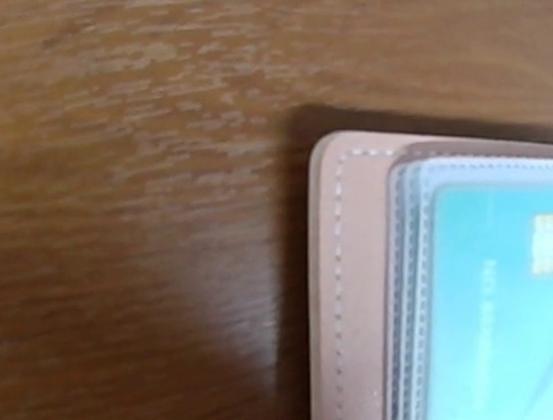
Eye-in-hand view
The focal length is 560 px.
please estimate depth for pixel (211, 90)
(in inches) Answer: 3.1 inches
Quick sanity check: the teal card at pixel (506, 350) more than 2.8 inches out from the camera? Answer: yes
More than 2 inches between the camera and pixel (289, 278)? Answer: yes
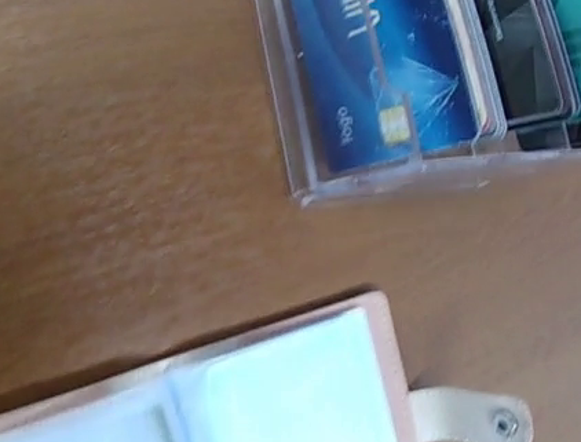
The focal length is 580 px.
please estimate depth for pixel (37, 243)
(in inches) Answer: 6.0 inches
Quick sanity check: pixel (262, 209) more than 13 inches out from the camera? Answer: no
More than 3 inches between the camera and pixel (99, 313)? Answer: yes
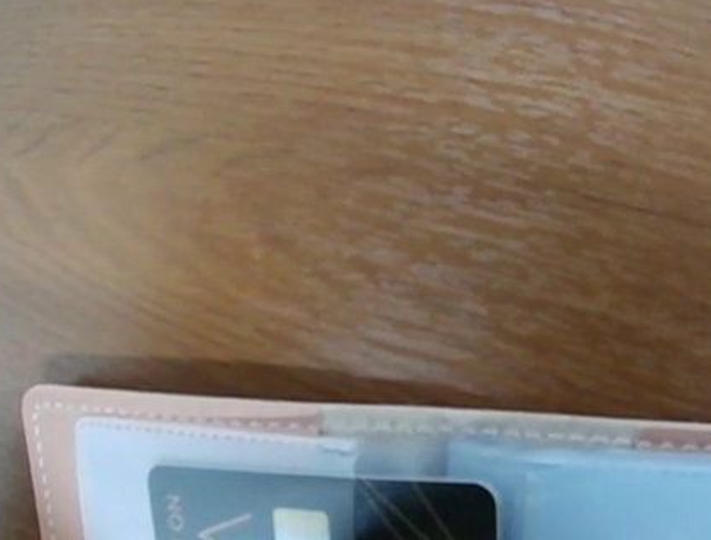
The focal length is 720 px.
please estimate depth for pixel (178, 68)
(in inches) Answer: 4.6 inches
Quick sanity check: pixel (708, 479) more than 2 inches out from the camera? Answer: yes
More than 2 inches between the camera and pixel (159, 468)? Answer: yes
